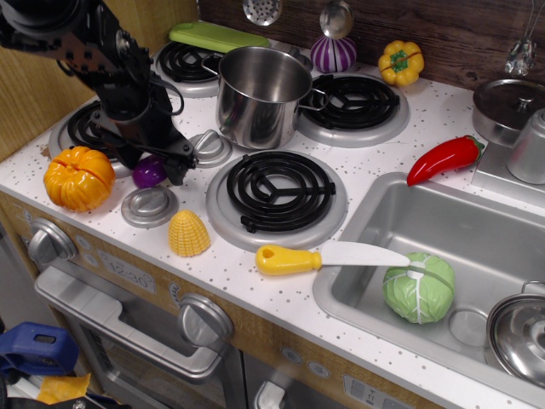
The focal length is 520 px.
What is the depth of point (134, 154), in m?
0.513
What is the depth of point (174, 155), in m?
0.459
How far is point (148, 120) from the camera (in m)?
0.437
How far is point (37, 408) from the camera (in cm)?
26.7
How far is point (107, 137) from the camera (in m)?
0.475
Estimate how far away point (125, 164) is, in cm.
51.1
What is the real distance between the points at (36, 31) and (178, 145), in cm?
18.2
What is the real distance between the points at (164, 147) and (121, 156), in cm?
6.6
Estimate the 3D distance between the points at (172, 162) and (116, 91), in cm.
8.9
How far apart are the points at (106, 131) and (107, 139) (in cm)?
0.8
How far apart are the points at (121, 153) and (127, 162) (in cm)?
1.7
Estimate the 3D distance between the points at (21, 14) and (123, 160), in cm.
23.6
